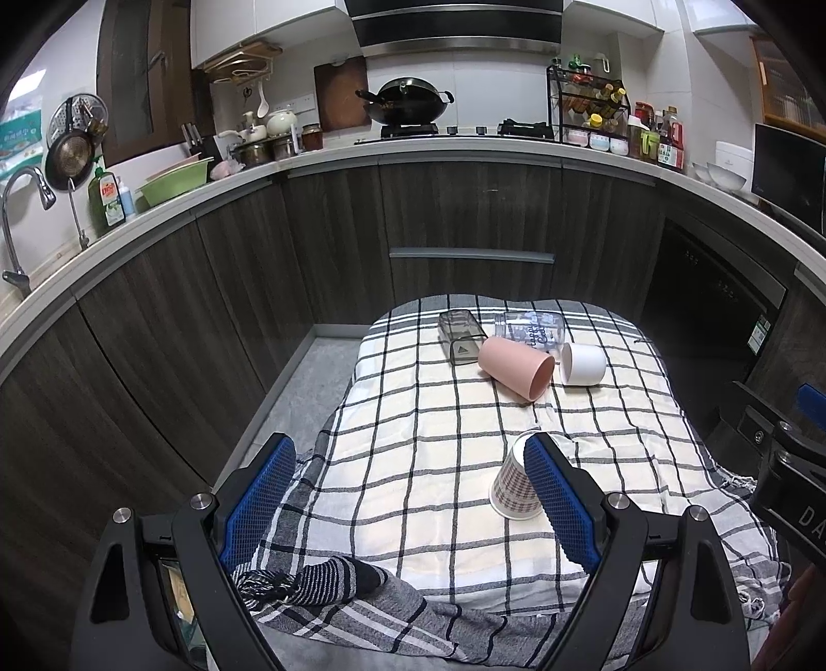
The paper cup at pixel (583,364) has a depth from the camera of 423 millimeters.
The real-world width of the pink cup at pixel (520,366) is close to 66 millimeters.
